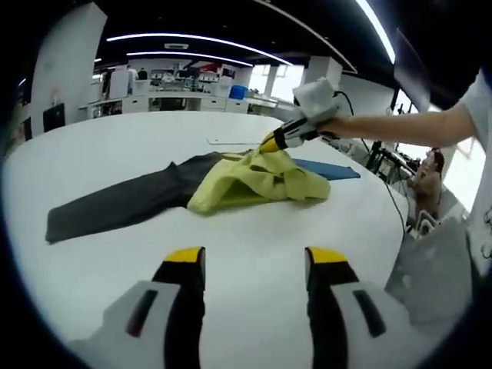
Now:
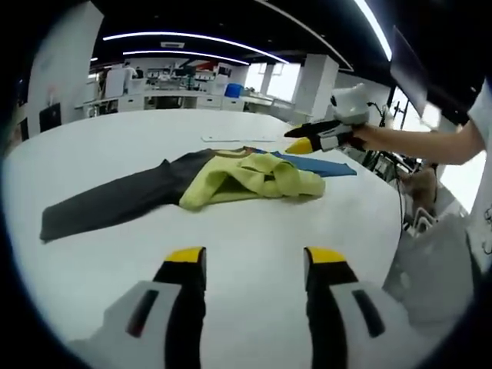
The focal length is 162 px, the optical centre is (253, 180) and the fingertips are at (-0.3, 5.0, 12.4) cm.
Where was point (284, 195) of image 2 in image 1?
[290, 198]
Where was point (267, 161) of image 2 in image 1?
[276, 164]
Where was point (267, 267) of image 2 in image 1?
[272, 270]
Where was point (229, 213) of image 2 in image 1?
[237, 216]
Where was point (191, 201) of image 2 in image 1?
[199, 204]
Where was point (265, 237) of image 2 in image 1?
[272, 241]
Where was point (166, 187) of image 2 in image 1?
[174, 189]
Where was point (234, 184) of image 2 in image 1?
[242, 188]
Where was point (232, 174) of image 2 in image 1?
[239, 177]
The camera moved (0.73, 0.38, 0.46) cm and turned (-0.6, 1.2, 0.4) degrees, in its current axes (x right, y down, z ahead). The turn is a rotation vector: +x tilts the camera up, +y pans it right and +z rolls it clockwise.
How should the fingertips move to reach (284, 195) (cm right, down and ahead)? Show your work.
Match in image 1: (290, 198)
Lens distortion: small
Corrected for the turn = (290, 198) rotated by (0.6, -1.2, -0.4) degrees = (287, 196)
Disparity in x = 287 - 284 = 3 px, too small to triangulate
Depth ≈ 33.5 cm
Right of the camera = (x - centre x) · depth / focal length = (284 - 253) · 33.5 / 162 = 6.4 cm
Down from the camera = (y - centre y) · depth / focal length = (195 - 180) · 33.5 / 162 = 3.1 cm
Offset = (right, down, depth) - fingertips = (6.4, 3.1, 33.5) - (-0.3, 5.0, 12.4) = (6.7, -1.9, 21.1) cm
If I closed now, would that point be between the fingertips? no
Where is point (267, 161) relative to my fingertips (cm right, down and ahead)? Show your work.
Match in image 1: (276, 164)
Lens distortion: small
Corrected for the turn = (276, 164) rotated by (0.6, -1.2, -0.4) degrees = (272, 162)
Disparity in x = 272 - 267 = 5 px, too small to triangulate
Depth ≈ 34.1 cm
Right of the camera = (x - centre x) · depth / focal length = (267 - 253) · 34.1 / 162 = 2.9 cm
Down from the camera = (y - centre y) · depth / focal length = (161 - 180) · 34.1 / 162 = -4.0 cm
Offset = (right, down, depth) - fingertips = (2.9, -4.0, 34.1) - (-0.3, 5.0, 12.4) = (3.2, -9.0, 21.7) cm
If I closed now, would that point be between the fingertips? no
